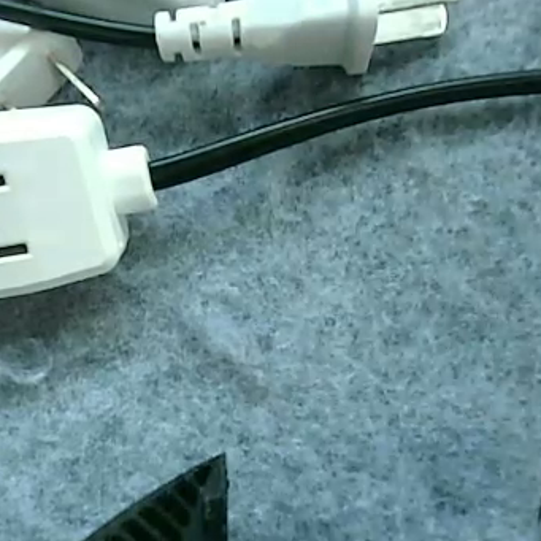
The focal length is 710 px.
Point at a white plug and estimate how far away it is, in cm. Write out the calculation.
Position in the image: (300, 30)
Edges: (156, 34), (441, 34)
Size in the image = 441 − 156 = 285 px
Real size ≈ 7.1 cm
Depth = focal length × real size / size in the image = 710 × 7.1 / 285 = 17.7 cm
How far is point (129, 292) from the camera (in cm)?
19.0
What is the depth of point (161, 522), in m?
0.114
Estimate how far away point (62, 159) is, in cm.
15.1
